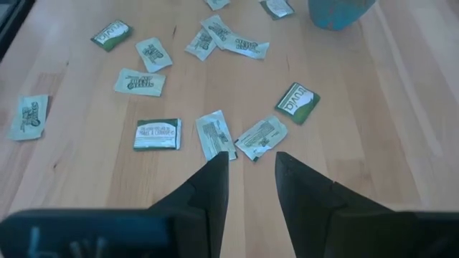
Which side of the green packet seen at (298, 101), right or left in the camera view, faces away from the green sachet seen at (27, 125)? right
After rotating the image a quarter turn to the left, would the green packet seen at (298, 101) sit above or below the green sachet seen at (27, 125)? above
